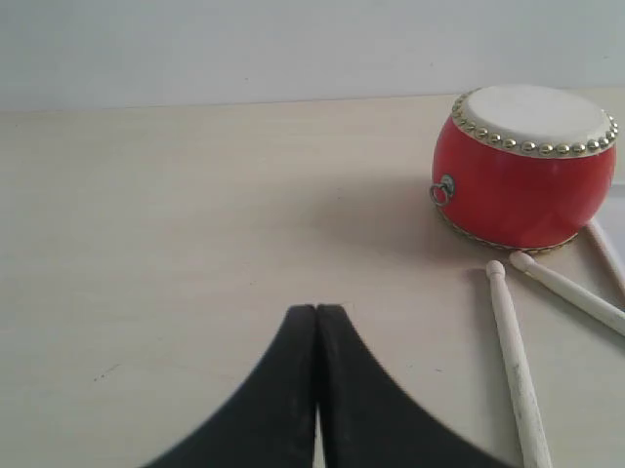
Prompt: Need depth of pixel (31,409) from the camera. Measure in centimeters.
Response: The camera is 28.0 cm from pixel (31,409).

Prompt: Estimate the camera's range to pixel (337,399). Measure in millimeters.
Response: Its depth is about 76 mm.

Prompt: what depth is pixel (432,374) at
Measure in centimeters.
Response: Somewhere near 29.6 cm.

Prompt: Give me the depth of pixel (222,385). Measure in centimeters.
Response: That's 29.1 cm.

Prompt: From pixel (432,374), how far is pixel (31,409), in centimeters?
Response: I'd say 23.6 cm.

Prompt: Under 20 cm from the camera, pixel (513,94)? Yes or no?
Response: no

